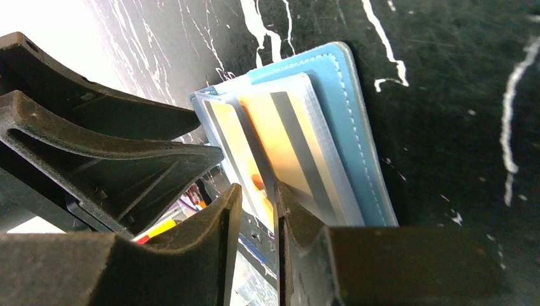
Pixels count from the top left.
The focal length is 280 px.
> How far does the camera sit from point (416, 104) (millimeters)?
The depth is 74 millimetres.
> Can you tell how far point (317, 81) is from the camera (millimeters)?
Around 91 millimetres.
> hey which is further back, point (71, 88) or point (200, 129)
Point (200, 129) is farther.
